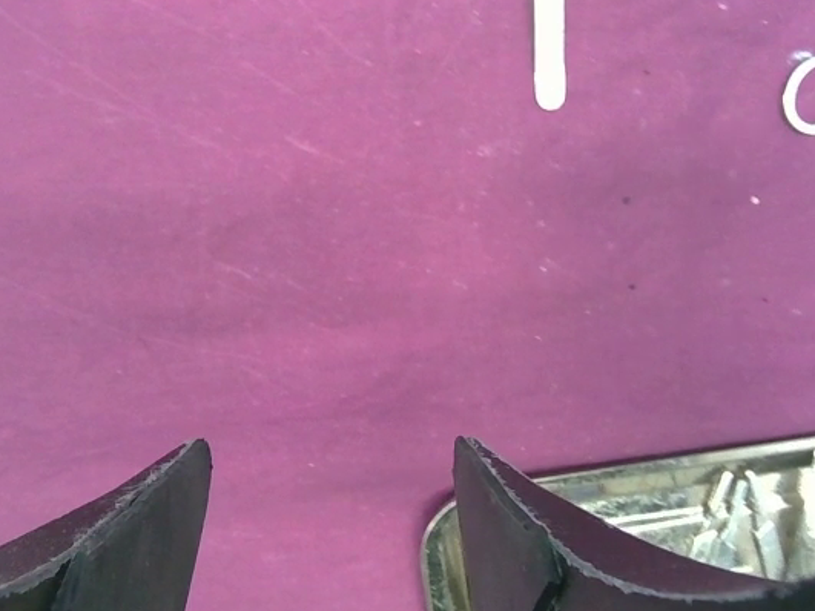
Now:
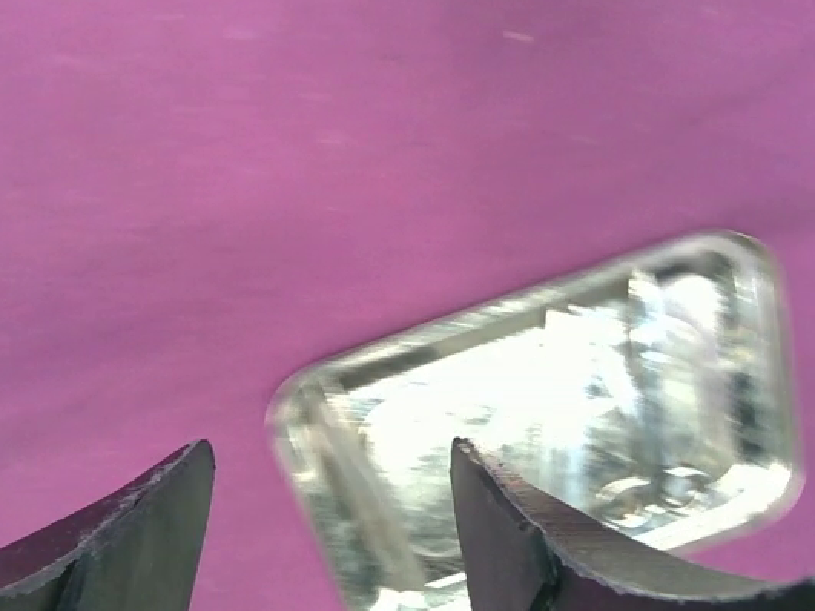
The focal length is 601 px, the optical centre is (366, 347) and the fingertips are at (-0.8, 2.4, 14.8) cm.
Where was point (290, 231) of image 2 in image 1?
[487, 351]
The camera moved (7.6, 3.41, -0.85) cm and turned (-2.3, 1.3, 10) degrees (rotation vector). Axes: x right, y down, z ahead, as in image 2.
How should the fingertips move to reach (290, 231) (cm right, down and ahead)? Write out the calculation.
In image 1: (487, 351)
Lens distortion: small
Corrected for the turn = (487, 351) rotated by (2.3, -1.3, -10) degrees = (470, 307)
Shift in x = 470 − 290 = 180 px
Pixels from centre = 470 − 366 = 104 px
Depth = (focal length × move right − pixels from centre × move ahead) ÷ shift = (601 × 7.6 − 104 × (-0.85)) ÷ 180 = (4567.6 − (-88.4)) ÷ 180 = 4656 ÷ 180 = 25.9 cm
Right of the camera = (x − centre x) × depth ÷ focal length = (290 − 366) × 25.9 ÷ 601 = -3.3 cm
Down from the camera = (y − centre y) × depth ÷ focal length = (231 − 347) × 25.9 ÷ 601 = -5.0 cm
Offset = (right, down, depth) − fingertips = (-3.3, -5.0, 25.9) − (-0.8, 2.4, 14.8) = (-2.5, -7.4, 11.1) cm
Would the fingertips close on that exact spot? no
